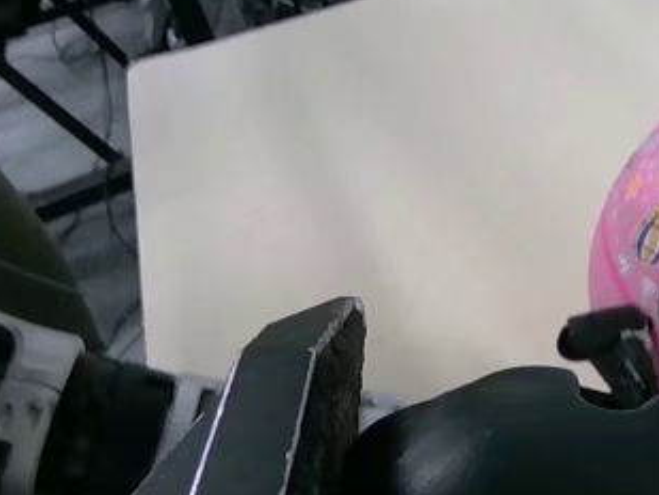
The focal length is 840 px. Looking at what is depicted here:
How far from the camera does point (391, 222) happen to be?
55.3 cm

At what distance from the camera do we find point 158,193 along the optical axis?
25.37 inches

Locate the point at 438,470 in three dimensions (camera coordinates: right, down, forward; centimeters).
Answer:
(1.0, 2.1, 7.7)

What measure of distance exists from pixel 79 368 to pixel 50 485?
4.4cm

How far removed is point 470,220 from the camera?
53.5cm

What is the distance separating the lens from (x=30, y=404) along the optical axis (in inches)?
12.24

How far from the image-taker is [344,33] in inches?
29.40

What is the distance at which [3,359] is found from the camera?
12.54 inches

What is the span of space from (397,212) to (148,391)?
0.893ft

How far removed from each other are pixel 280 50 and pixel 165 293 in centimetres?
28.6

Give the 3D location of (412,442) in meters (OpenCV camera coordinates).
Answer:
(0.008, 0.019, 0.082)

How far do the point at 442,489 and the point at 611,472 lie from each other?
0.016 metres

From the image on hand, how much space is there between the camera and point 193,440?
0.072 meters

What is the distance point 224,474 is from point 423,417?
0.025 meters

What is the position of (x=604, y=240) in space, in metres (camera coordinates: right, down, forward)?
(0.110, -0.003, 0.324)

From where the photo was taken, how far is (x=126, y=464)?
314mm

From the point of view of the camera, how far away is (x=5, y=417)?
0.308m
